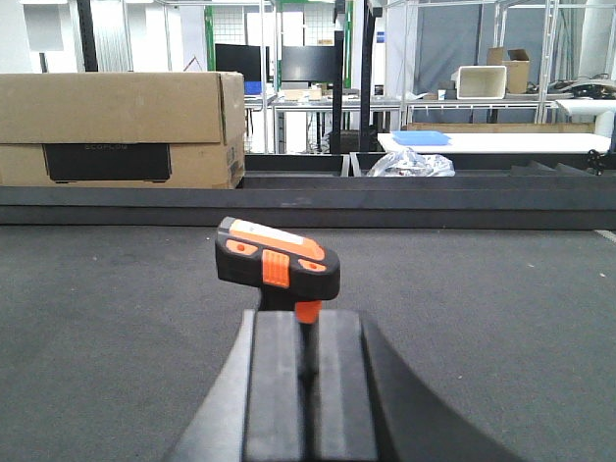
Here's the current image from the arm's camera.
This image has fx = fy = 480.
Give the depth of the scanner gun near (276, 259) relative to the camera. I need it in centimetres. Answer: approximately 37.8 cm
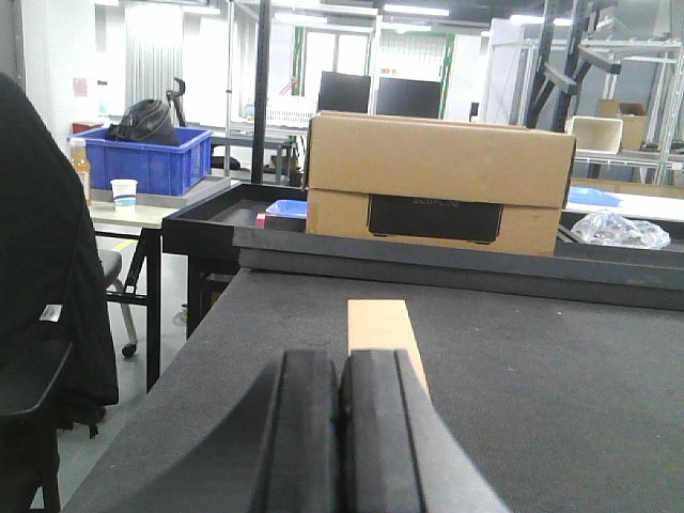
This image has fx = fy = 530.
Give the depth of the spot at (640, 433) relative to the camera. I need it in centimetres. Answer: approximately 55.6 cm
